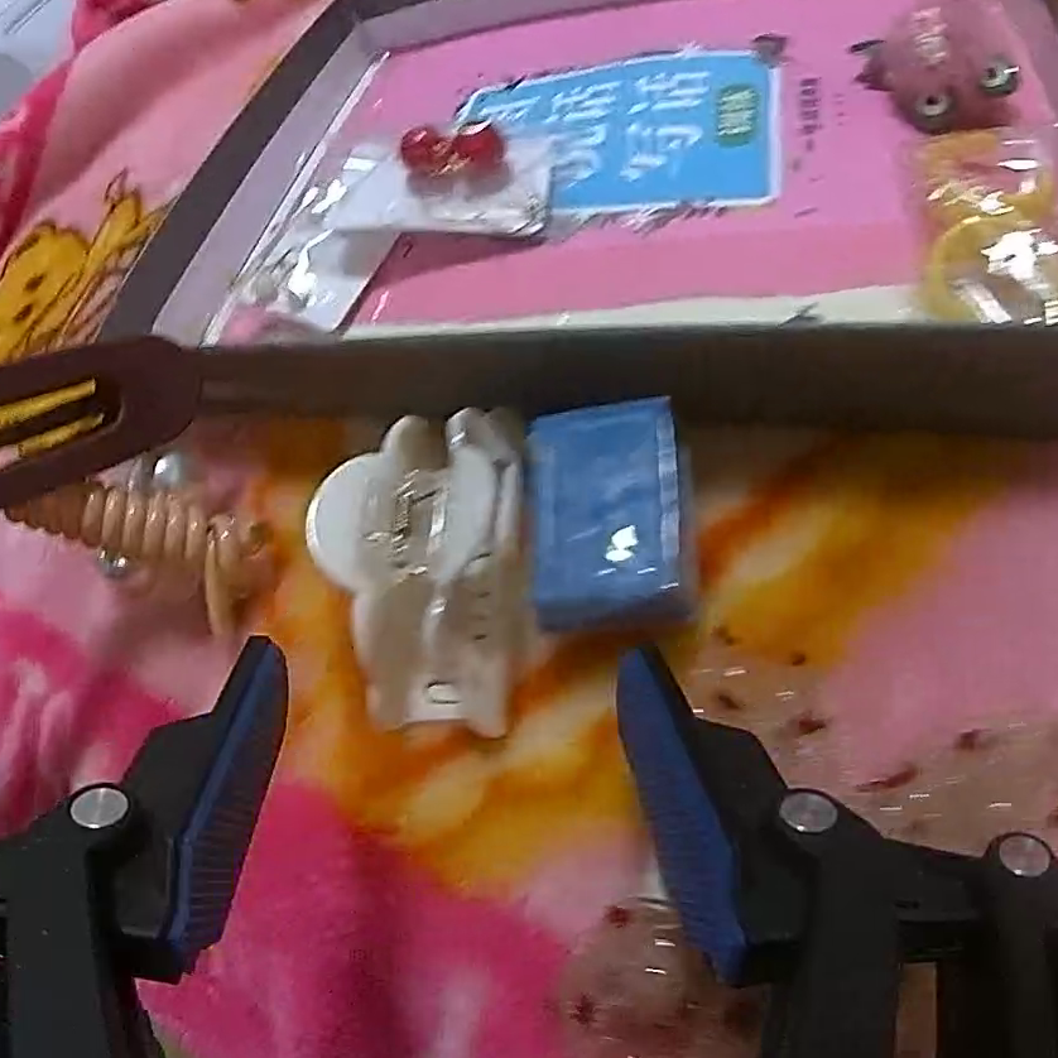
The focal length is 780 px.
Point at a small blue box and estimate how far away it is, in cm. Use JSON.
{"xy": [606, 487], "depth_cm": 14.5}
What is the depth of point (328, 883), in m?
0.152
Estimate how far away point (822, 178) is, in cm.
19.0
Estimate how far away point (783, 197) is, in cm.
19.4
